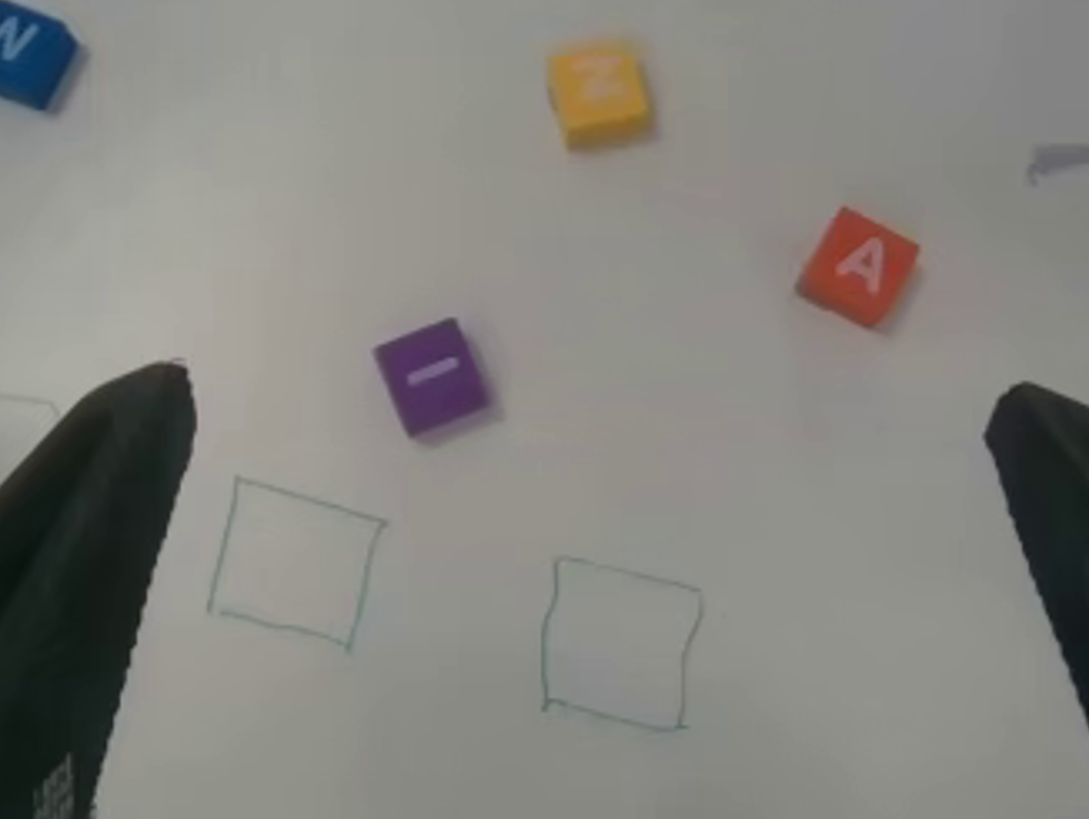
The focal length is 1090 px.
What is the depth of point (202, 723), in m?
0.355
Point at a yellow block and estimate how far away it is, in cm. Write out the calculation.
Location: (599, 91)
Opposite edges: (587, 46), (610, 140)
Size in the image = sqrt((610 - 587)^2 + (140 - 46)^2) = 97 px
Real size ≈ 3.3 cm
Distance = focal length * real size / size in the image = 1090 * 3.3 / 97 = 37.1 cm
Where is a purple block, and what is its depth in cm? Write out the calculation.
Location: (429, 362)
Opposite edges: (414, 331), (450, 418)
Size in the image = sqrt((450 - 414)^2 + (418 - 331)^2) = 94 px
Real size ≈ 3.1 cm
Distance = focal length * real size / size in the image = 1090 * 3.1 / 94 = 35.9 cm
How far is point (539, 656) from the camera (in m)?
0.358
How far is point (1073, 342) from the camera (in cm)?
37.5
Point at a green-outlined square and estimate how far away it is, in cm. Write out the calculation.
Location: (295, 556)
Opposite edges: (221, 543), (369, 584)
Size in the image = sqrt((369 - 221)^2 + (584 - 543)^2) = 154 px
Real size ≈ 5.2 cm
Distance = focal length * real size / size in the image = 1090 * 5.2 / 154 = 36.8 cm
